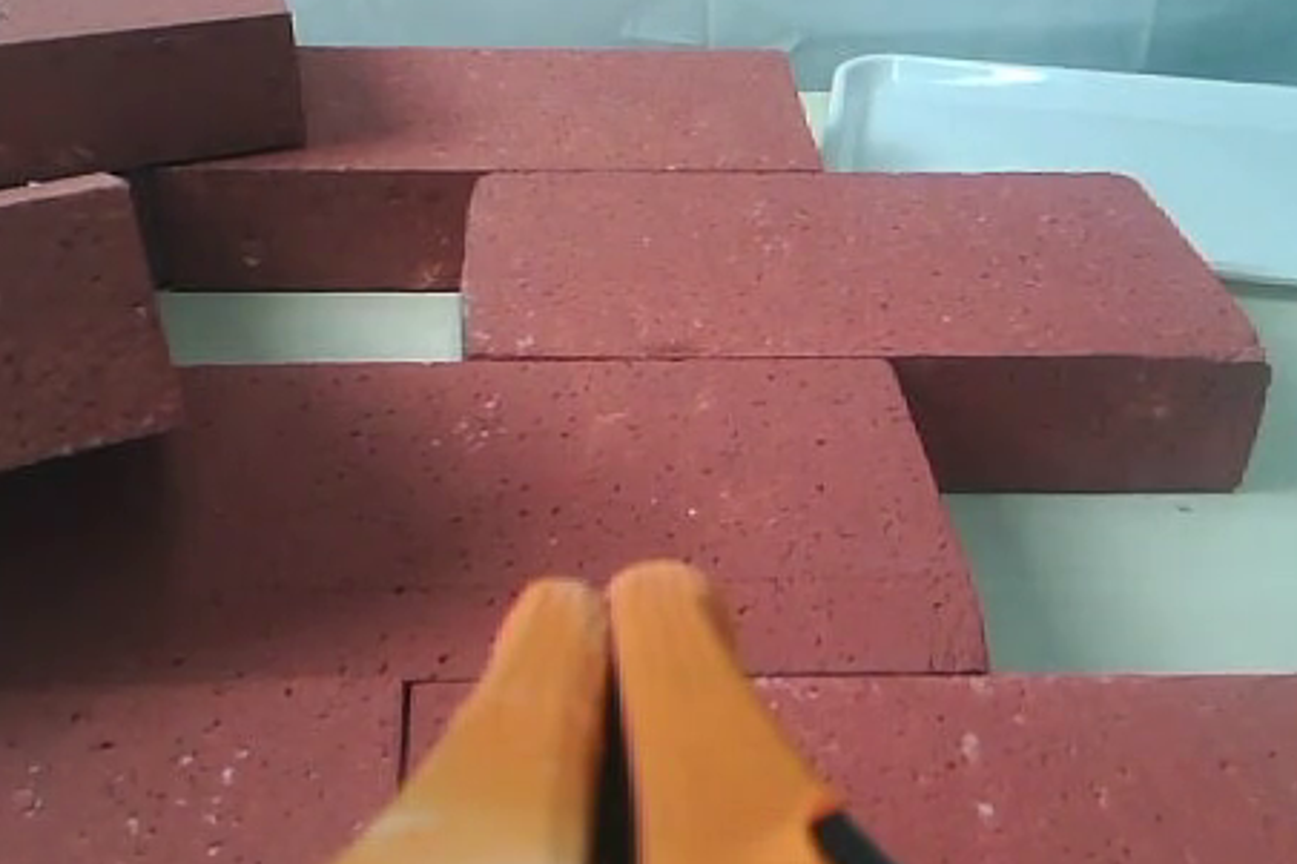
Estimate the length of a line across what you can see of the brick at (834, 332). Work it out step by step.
Real size ~ 23.1 cm
Endpoints: (466, 332), (1255, 332)
Apparent size = 1255 - 466 = 789 px
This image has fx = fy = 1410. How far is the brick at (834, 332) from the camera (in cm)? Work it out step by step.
Depth = focal length * real size / apparent size = 1410 * 23.1 / 789 = 41.3 cm
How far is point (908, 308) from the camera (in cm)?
42.6
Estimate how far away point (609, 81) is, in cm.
56.9
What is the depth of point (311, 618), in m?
0.311
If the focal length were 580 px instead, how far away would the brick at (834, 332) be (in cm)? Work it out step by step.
Depth = focal length * real size / apparent size = 580 * 23.1 / 789 = 17.0 cm
